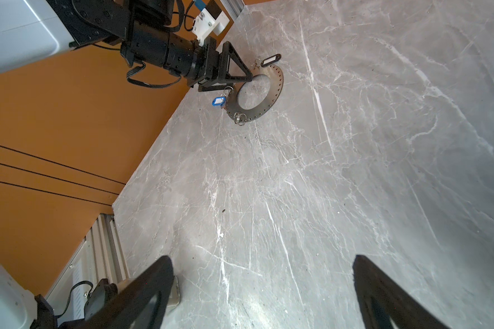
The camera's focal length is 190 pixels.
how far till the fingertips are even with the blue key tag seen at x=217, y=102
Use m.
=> 0.407 metres
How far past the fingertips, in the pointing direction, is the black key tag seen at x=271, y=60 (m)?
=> 0.393 metres
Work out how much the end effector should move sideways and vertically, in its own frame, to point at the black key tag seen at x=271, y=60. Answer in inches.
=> 1.1 inches right, 3.2 inches up
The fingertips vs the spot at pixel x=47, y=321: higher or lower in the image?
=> higher
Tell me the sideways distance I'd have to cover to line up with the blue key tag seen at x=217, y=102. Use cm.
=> 10.3 centimetres left
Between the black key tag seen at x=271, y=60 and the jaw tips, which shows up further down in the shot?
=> the jaw tips
